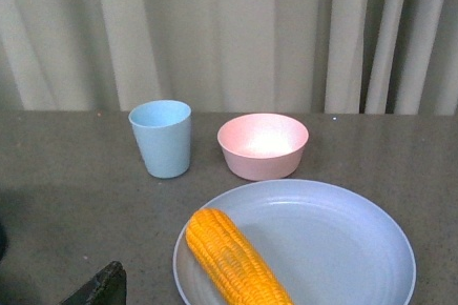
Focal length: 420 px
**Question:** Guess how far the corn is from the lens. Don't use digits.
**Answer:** Thirty-four centimetres

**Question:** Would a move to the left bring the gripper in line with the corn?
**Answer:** Yes

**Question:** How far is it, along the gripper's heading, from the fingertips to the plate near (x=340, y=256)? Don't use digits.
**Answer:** Twenty-five centimetres

